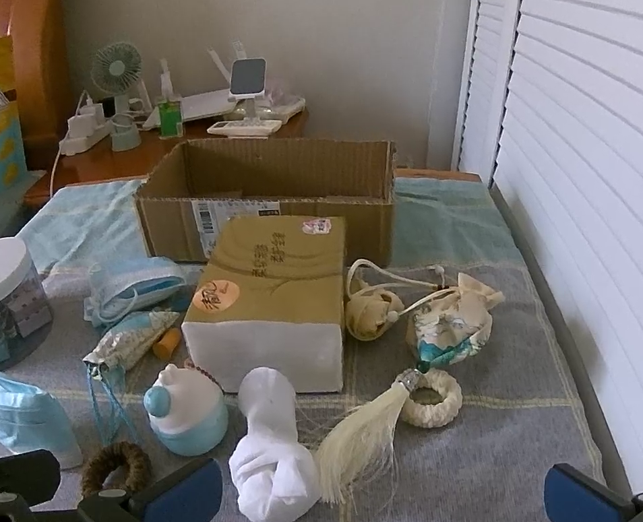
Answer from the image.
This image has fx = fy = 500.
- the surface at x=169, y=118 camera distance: 0.92m
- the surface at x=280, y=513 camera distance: 0.22m
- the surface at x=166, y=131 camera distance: 0.93m
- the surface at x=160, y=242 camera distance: 0.44m
